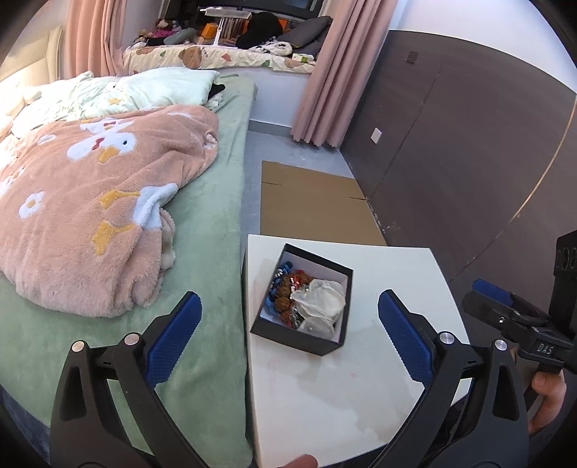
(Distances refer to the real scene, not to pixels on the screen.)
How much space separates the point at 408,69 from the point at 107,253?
1575mm

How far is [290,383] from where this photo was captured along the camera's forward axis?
22.7 centimetres

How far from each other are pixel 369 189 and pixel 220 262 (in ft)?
4.14

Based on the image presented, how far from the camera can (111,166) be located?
27.8cm

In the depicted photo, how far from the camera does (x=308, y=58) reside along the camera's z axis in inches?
49.99

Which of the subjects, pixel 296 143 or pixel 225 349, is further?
pixel 296 143

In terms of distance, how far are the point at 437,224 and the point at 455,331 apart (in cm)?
62.4

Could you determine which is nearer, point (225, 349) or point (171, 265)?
point (225, 349)

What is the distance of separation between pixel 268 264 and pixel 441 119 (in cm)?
105.2

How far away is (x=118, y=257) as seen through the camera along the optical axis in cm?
21.0

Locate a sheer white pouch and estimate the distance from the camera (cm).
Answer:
[321,302], 26.4 cm

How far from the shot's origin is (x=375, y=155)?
1313 mm

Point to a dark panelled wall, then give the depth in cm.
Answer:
(469, 162), 64.8 cm

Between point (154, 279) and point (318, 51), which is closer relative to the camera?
point (154, 279)

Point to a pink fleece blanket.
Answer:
[90,216]

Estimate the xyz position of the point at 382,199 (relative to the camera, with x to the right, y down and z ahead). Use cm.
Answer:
(55.9, -18.6, 123.5)

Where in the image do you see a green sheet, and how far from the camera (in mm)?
[202,252], 325 mm

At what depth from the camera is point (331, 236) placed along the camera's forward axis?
1.09m

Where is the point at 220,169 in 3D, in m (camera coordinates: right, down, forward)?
(-0.158, -0.143, 0.486)

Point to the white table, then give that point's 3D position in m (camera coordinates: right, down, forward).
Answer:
(343,396), at (0.072, 0.219, 0.226)

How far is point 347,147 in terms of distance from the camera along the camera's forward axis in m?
1.69

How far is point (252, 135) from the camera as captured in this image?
1.62 m

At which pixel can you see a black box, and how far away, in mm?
[334, 345], 226 mm
